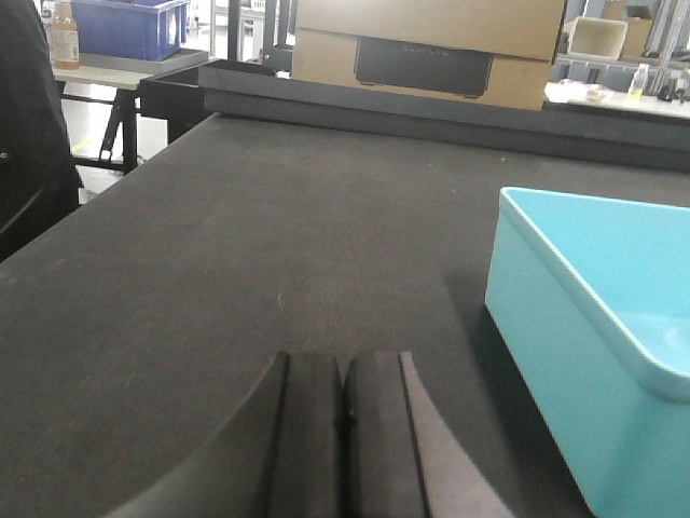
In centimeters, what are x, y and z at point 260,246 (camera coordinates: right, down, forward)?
(-7.1, 0.9, 50.7)

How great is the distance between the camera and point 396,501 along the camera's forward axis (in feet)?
0.228

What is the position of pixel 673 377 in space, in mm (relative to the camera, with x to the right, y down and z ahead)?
(140, 58, 221)

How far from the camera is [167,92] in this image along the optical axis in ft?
4.233

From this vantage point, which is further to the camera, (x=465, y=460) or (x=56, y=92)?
(x=56, y=92)

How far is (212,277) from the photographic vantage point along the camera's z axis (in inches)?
17.43

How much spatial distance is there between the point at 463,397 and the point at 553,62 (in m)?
0.786

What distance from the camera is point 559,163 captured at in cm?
92.0

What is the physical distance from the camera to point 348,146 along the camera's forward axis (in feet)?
2.864

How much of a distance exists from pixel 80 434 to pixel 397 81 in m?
0.801

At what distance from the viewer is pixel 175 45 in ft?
5.409

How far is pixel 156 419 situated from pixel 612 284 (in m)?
0.373

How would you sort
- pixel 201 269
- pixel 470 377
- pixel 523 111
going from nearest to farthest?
pixel 470 377 → pixel 201 269 → pixel 523 111

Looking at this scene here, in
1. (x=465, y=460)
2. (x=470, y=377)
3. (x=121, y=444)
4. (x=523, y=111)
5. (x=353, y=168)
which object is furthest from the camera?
(x=523, y=111)

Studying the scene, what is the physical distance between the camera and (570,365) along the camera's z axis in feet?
0.969

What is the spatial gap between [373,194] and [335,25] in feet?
1.268

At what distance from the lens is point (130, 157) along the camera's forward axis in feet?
4.579

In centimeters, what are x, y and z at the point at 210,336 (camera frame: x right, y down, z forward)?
(-8.6, 6.9, 37.0)

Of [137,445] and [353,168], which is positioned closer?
[137,445]

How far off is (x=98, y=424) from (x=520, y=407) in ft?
0.816

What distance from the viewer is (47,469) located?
10.25 inches

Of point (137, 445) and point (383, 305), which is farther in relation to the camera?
point (383, 305)
